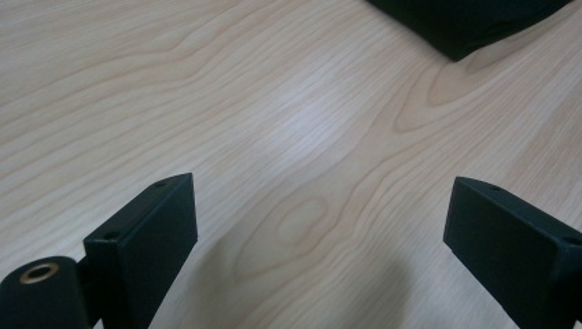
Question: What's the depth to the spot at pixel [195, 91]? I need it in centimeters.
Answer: Roughly 14.7 cm from the viewpoint.

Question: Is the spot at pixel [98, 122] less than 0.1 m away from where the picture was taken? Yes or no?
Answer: No.

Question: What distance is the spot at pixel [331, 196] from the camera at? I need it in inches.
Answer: It's about 4.7 in away.

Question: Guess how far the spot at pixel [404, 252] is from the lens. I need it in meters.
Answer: It's roughly 0.110 m from the lens.

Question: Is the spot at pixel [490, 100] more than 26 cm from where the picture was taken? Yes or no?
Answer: No.

